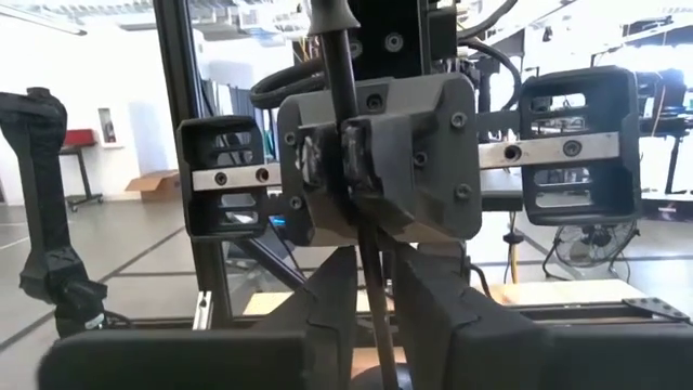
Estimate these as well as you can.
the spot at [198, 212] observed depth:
0.16 m
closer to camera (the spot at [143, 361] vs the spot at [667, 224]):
the spot at [143, 361]
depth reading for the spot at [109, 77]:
4.63 m
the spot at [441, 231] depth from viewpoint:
0.12 m
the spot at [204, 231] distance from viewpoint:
0.16 m
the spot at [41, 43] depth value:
4.32 m
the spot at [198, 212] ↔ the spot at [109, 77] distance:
5.64 m
